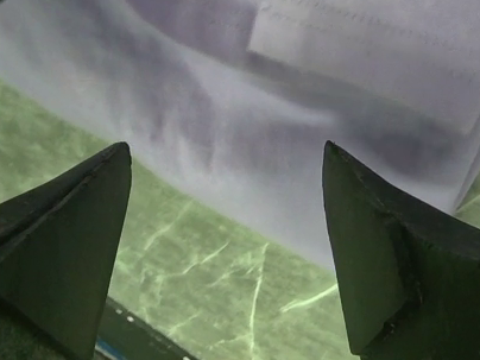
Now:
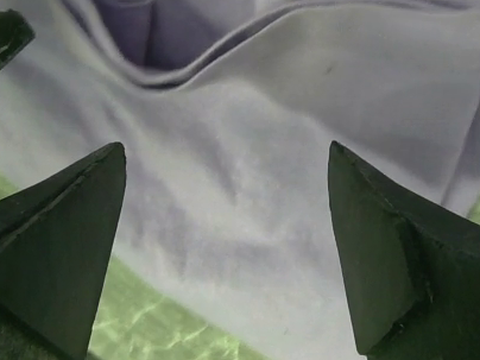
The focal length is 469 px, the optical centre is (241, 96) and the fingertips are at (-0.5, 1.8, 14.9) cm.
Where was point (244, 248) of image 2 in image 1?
[280, 129]
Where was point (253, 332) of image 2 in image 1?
[288, 227]
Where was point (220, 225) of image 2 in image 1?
[251, 106]
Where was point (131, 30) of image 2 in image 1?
out of view
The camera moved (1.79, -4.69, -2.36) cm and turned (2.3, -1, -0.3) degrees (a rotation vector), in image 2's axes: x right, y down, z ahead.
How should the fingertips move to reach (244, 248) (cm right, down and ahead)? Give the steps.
In image 1: (280, 129)
Lens distortion: small
Without the rotation = (280, 129) rotated by (-2.3, 1, 0.3) degrees = (288, 148)
Shift in y = 148 - 248 = -100 px
Pixels from centre = 148 - 96 = 52 px
Depth = (focal length × move down - pixels from centre × move ahead) / shift = (469 × (-4.69) - 52 × (-2.36)) / (-100) = (-2199.61 - (-122.72)) / (-100) = -2076.89 / (-100) = 20.8 cm
Right of the camera = (x - centre x) × depth / focal length = (244 - 241) × 20.8 / 469 = 0.1 cm
Down from the camera = (y - centre y) × depth / focal length = (248 - 96) × 20.8 / 469 = 6.7 cm
From the fingertips = (right, down, depth) - fingertips = (0.1, 6.7, 20.8) - (-0.5, 1.8, 14.9) = (0.6, 4.9, 5.9) cm
Between the fingers? no
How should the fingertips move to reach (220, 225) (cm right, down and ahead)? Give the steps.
In image 1: (251, 106)
Lens distortion: small
Without the rotation = (251, 106) rotated by (-2.3, 1, 0.3) degrees = (259, 125)
Shift in y = 125 - 225 = -100 px
Pixels from centre = 125 - 96 = 29 px
Depth = (focal length × move down - pixels from centre × move ahead) / shift = (469 × (-4.69) - 29 × (-2.36)) / (-100) = (-2199.61 - (-68.44)) / (-100) = -2131.17 / (-100) = 21.3 cm
Right of the camera = (x - centre x) × depth / focal length = (220 - 241) × 21.3 / 469 = -1.0 cm
Down from the camera = (y - centre y) × depth / focal length = (225 - 96) × 21.3 / 469 = 5.9 cm
From the fingertips = (right, down, depth) - fingertips = (-1.0, 5.9, 21.3) - (-0.5, 1.8, 14.9) = (-0.5, 4.1, 6.4) cm
Between the fingers? no
